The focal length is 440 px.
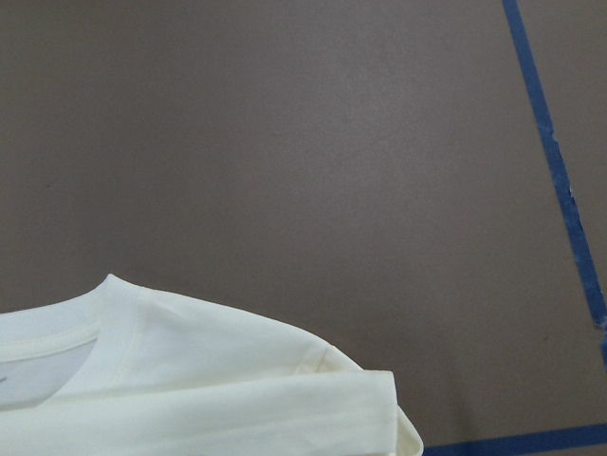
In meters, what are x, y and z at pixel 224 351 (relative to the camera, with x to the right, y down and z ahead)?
(-0.047, 0.072, 0.255)

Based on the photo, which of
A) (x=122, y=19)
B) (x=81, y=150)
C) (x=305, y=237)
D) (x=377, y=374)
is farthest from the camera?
(x=122, y=19)

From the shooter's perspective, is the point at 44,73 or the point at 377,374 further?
the point at 44,73

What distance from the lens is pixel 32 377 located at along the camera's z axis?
25.6 centimetres

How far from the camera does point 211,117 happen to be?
0.296 meters

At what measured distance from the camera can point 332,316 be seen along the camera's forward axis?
259 millimetres

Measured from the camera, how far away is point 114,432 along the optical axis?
244mm

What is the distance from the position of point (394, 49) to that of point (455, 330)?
190mm

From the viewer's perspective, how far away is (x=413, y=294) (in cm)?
26.0

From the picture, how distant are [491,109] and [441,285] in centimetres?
12.3

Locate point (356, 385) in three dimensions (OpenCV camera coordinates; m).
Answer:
(0.027, 0.085, 0.234)

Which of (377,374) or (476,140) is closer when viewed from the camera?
(377,374)

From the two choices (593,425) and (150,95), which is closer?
(593,425)

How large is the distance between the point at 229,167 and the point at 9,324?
163 mm

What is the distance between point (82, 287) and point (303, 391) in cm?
14.8

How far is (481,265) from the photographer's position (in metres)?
0.262

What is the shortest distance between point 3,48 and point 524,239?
381 mm

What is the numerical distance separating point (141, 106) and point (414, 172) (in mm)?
189

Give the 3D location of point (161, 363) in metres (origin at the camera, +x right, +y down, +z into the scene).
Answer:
(-0.083, 0.079, 0.255)

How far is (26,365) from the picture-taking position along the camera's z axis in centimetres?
25.8

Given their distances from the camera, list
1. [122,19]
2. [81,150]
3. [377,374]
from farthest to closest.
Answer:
[122,19], [81,150], [377,374]

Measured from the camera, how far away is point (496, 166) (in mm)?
278

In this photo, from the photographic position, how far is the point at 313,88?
29.8 cm
